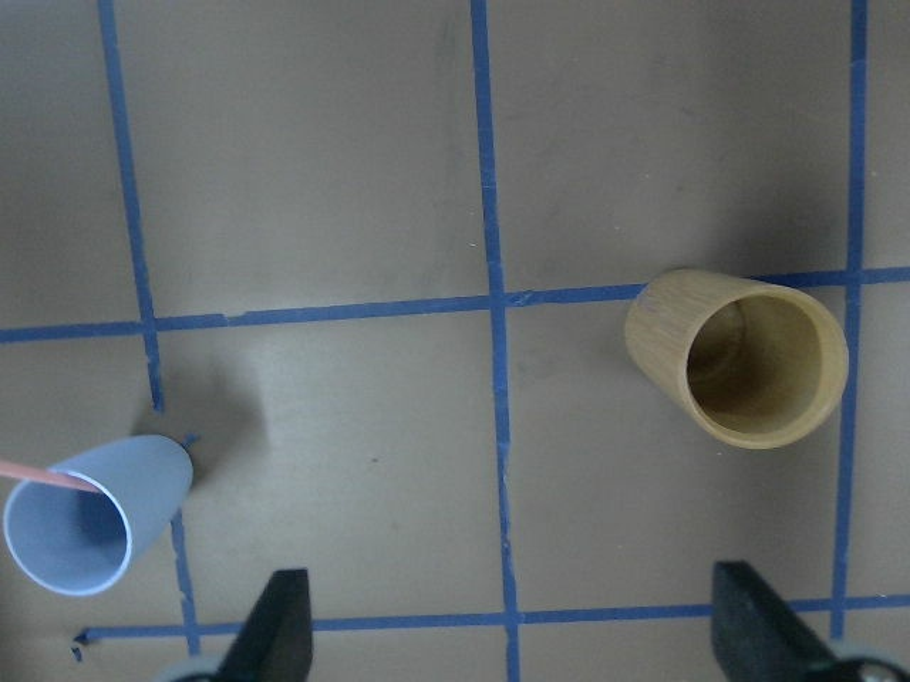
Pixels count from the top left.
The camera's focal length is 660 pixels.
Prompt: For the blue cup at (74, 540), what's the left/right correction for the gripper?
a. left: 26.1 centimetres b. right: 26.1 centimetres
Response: a

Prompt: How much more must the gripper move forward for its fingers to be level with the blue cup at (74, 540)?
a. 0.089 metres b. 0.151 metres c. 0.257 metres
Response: c

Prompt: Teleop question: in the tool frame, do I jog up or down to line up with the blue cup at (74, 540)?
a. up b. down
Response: b

